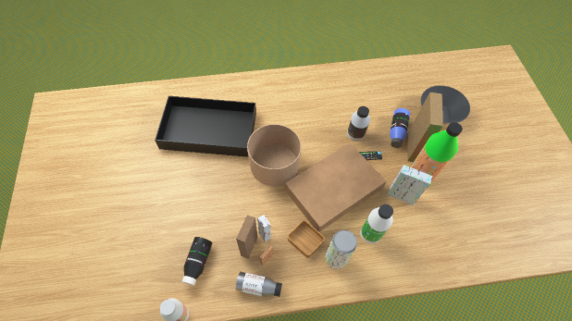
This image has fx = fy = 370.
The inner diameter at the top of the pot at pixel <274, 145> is 5.2 inches.
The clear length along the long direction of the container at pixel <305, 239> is 2.7 inches.
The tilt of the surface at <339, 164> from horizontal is 0°.
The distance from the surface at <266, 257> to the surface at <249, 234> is 3.5 inches.
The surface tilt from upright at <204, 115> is 90°.
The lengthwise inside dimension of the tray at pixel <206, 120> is 9.9 inches.
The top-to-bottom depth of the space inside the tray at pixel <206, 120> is 1.7 inches.
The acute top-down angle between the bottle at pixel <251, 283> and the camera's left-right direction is 11°.
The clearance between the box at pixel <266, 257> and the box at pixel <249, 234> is 1.2 inches.
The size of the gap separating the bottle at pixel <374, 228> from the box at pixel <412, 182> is 3.8 inches.
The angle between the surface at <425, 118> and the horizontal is 90°.
